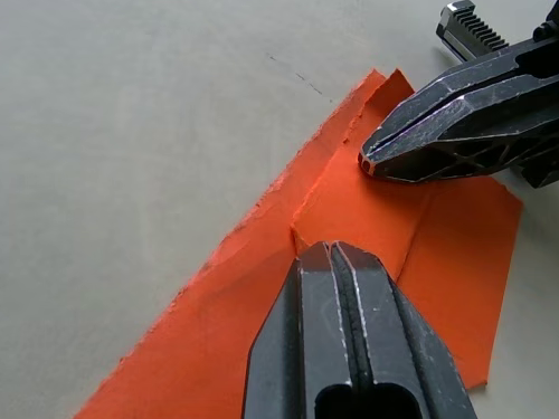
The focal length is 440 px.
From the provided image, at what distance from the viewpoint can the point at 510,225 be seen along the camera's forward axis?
0.144m

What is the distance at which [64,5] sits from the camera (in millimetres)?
125

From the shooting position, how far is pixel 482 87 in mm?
123

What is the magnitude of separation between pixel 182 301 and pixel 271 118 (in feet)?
0.208

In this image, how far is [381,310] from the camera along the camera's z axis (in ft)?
0.216

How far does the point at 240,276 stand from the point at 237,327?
0.012 meters

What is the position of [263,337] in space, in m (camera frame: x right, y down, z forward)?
(-0.002, 0.019, 0.064)

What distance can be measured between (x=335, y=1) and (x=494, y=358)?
0.142 metres

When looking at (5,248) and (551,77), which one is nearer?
(5,248)

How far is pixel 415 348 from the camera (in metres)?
0.063

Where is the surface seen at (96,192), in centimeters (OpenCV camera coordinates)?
(-4.1, -0.4, 10.0)

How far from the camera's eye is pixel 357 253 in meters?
0.081

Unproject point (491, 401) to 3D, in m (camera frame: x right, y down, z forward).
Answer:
(0.053, 0.049, 0.106)

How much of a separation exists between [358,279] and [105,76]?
3.48 inches

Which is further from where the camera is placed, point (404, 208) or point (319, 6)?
point (319, 6)

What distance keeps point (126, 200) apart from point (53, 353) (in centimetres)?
3.6

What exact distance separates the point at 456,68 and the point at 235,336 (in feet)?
0.328

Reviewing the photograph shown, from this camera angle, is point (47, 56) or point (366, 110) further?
point (366, 110)

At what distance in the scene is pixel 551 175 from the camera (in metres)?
0.144

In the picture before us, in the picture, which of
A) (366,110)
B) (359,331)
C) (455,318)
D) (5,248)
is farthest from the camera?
(366,110)

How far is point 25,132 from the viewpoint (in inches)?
4.00

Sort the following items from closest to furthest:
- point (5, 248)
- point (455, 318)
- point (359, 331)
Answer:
point (359, 331) → point (5, 248) → point (455, 318)

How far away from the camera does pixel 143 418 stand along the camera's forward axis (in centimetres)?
7.4
